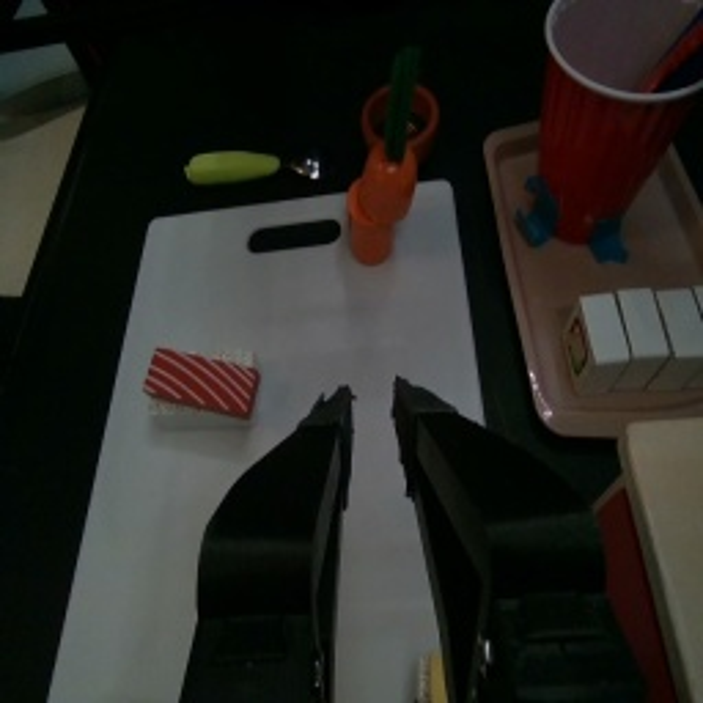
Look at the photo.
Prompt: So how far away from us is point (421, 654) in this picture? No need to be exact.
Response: 24 cm

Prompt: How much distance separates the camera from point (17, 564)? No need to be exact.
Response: 29 cm

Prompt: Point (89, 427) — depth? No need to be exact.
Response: 33 cm

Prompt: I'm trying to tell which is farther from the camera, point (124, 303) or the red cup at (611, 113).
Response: point (124, 303)

